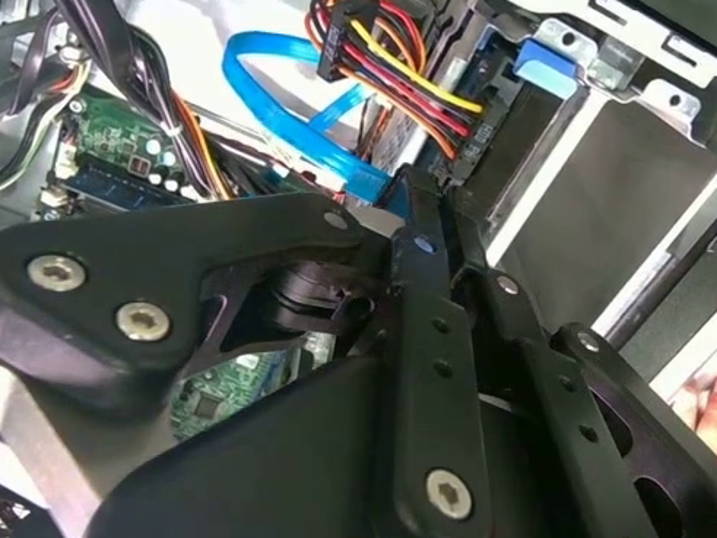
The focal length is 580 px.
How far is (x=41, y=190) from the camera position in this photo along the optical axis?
1.143 ft

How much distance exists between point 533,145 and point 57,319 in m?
0.139

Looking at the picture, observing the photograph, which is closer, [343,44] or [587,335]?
[587,335]

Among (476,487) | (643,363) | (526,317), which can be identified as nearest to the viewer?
(476,487)

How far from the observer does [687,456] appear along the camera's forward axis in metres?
0.098

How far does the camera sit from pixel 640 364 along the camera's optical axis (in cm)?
18.2

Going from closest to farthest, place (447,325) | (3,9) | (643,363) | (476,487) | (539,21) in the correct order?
(476,487), (447,325), (539,21), (643,363), (3,9)

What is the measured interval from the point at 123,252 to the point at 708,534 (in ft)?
0.317

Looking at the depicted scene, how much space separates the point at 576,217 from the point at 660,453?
0.176 metres

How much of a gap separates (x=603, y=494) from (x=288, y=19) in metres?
0.280

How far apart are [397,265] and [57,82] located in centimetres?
24.0

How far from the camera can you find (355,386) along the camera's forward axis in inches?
3.38

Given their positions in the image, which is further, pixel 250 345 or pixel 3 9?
pixel 3 9

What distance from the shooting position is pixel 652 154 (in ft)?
0.705

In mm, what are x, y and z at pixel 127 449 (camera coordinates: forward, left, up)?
(70, 27, -21)

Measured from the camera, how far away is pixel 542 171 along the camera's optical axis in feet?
0.562

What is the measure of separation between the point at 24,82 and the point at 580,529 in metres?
0.255

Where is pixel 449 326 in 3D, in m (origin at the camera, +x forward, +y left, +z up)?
(0.095, -0.015, -0.009)

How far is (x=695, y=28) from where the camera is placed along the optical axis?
0.424 ft

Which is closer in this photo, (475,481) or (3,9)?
(475,481)

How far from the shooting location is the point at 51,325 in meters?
0.068

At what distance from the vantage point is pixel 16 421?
0.073 metres

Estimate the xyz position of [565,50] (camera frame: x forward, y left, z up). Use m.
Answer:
(0.148, -0.055, 0.058)
